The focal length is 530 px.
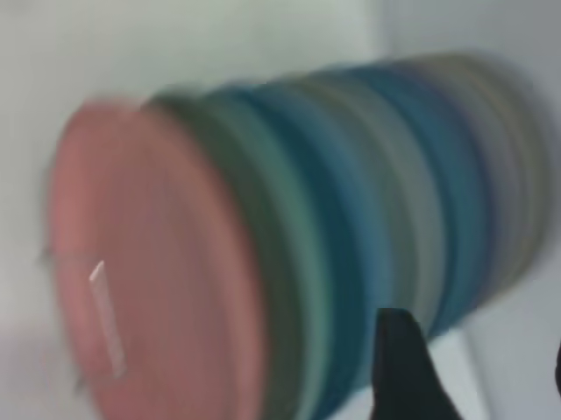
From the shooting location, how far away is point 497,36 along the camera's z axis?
436 mm

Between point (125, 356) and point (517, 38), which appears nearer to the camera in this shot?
point (125, 356)

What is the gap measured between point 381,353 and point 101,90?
0.346 metres

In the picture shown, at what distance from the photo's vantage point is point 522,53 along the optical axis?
1.385 ft

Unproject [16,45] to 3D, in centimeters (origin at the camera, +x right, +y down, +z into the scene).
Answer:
(-17.7, -11.6, 36.7)

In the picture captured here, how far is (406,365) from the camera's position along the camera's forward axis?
0.097m

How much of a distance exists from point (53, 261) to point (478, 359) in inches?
16.56

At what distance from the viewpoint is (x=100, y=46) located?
39.9cm

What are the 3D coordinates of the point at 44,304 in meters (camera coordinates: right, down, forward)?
(-0.154, 0.060, 0.357)

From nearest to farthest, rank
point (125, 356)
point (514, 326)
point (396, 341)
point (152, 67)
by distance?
1. point (396, 341)
2. point (125, 356)
3. point (152, 67)
4. point (514, 326)

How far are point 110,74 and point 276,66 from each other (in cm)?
15.3

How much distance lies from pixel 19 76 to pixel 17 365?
19.2 centimetres

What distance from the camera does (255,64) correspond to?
18.58 inches

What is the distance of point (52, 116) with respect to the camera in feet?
1.229

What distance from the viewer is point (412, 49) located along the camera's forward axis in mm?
505

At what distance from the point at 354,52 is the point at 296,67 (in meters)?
0.078

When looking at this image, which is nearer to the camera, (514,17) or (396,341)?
(396,341)

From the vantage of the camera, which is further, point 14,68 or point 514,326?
point 514,326

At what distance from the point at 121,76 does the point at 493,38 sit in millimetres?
298

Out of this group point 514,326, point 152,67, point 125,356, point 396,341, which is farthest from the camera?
point 514,326

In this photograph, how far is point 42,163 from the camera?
368mm

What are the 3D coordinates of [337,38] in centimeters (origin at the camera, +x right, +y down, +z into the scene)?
(6.1, -17.3, 52.8)

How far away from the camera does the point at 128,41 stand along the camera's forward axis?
0.411 metres
